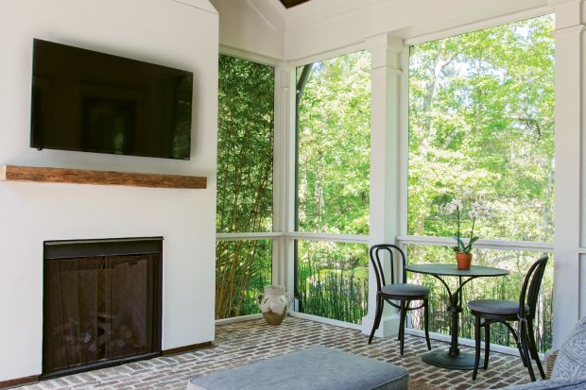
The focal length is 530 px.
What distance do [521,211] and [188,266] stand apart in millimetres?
2874

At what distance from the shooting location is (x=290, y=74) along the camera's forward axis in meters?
6.23

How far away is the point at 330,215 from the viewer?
585cm

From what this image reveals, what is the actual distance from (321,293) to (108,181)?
2840 mm

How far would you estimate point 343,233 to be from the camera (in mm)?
5681

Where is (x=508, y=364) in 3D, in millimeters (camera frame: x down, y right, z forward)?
(1344, 1698, 4158)

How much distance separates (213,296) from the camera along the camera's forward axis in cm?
469

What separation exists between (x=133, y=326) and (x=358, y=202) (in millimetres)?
2602

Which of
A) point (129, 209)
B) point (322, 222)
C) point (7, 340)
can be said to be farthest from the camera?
point (322, 222)

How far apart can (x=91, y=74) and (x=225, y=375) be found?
2.49 m

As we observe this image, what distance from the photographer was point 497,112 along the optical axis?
15.2ft

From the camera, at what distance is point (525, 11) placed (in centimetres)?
451

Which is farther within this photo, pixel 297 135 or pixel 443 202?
pixel 297 135

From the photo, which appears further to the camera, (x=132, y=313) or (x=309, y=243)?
(x=309, y=243)

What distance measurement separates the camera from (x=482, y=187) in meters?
4.73

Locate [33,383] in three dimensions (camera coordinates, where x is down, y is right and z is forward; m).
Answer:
(1.29, -1.77, 3.58)

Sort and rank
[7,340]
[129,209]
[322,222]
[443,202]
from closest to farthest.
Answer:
[7,340] < [129,209] < [443,202] < [322,222]

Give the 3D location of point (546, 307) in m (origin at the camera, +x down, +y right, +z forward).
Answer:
(0.90, 2.04, 4.24)

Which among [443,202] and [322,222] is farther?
[322,222]

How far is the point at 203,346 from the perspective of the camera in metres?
4.60

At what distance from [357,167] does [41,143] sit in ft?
10.3

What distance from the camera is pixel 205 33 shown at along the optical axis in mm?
4716

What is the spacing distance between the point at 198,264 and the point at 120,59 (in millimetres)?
1817
